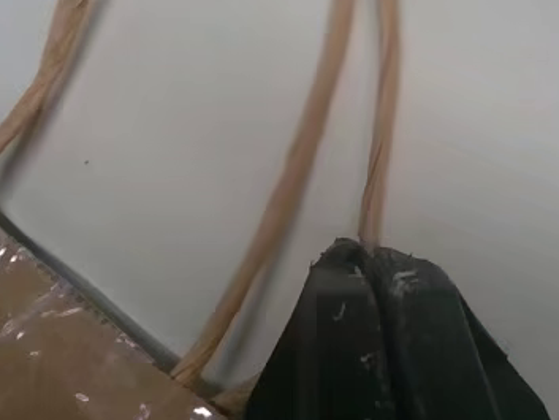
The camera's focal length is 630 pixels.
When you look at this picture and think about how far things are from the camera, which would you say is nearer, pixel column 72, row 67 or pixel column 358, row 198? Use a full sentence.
Of pixel column 72, row 67 and pixel column 358, row 198, the shallower in depth is pixel column 358, row 198.
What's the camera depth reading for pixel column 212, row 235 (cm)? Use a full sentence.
In camera coordinates, pixel column 212, row 235 has a depth of 11.3 cm.
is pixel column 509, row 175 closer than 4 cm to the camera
No
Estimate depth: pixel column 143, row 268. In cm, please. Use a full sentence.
The estimated depth of pixel column 143, row 268 from the camera is 11.7 cm.
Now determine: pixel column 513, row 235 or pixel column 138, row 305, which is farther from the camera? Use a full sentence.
When pixel column 513, row 235 and pixel column 138, row 305 are compared by camera distance, the farther is pixel column 138, row 305.
